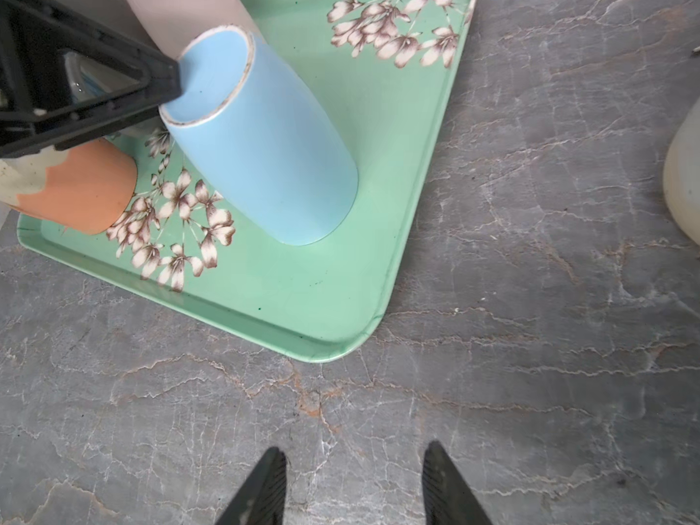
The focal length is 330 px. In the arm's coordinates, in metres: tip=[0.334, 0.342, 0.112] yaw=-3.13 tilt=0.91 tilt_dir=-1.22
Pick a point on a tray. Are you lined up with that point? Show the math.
Tray: at (303, 301)
Where the gripper would land, going straight down: (421, 441)
Offset right in the picture ≈ -0.071 m
Offset up in the picture ≈ 0.080 m
Picture right, in the arm's axes = (cos(yaw), sin(yaw)) = (cos(-3.13), sin(-3.13)) = (-1.000, -0.012)
Picture up, in the arm's axes = (-sin(yaw), cos(yaw)) = (0.012, -1.000)
Move = offset right × picture right + offset up × picture up = -0.071 × (-1.000, -0.012) + 0.080 × (0.012, -1.000) = (0.072, -0.079) m
Target = tip + move = (0.334, 0.342) + (0.072, -0.079) = (0.406, 0.263) m
Distance to move = √(0.072² + (-0.079)²) = 0.107 m
Lined up (within 0.02 m)? 0.107 ≥ 0.02, so no
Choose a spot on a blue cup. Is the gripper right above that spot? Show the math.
Blue cup: at (247, 121)
Where the gripper would land, going straight down: (421, 441)
Offset right in the picture ≈ -0.051 m
Offset up in the picture ≈ 0.139 m
Picture right, in the arm's axes = (cos(yaw), sin(yaw)) = (cos(-3.13), sin(-3.13)) = (-1.000, -0.012)
Picture up, in the arm's axes = (-sin(yaw), cos(yaw)) = (0.012, -1.000)
Move = offset right × picture right + offset up × picture up = -0.051 × (-1.000, -0.012) + 0.139 × (0.012, -1.000) = (0.053, -0.138) m
Target = tip + move = (0.334, 0.342) + (0.053, -0.138) = (0.387, 0.204) m
Distance to move = √(0.053² + (-0.138)²) = 0.148 m
Lined up (within 0.02 m)? 0.148 ≥ 0.02, so no
